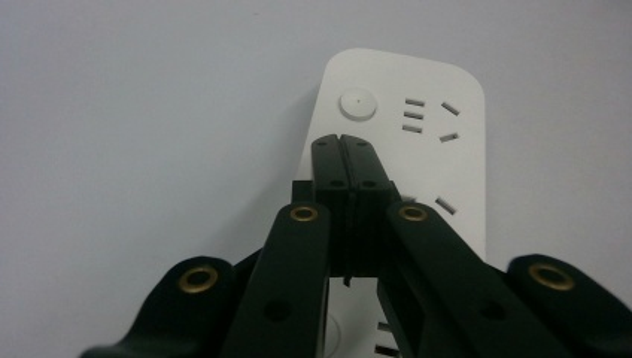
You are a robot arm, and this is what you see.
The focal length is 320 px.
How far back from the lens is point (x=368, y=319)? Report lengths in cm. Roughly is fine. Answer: The depth is 9 cm.
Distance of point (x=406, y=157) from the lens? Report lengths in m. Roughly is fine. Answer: Close to 0.13 m.
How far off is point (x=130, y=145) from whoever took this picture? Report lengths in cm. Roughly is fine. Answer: 16 cm, roughly.
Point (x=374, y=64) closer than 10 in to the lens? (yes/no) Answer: yes
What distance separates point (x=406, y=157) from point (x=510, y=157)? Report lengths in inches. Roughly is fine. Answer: Around 3 in, point to point.
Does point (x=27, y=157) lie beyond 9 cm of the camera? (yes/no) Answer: yes
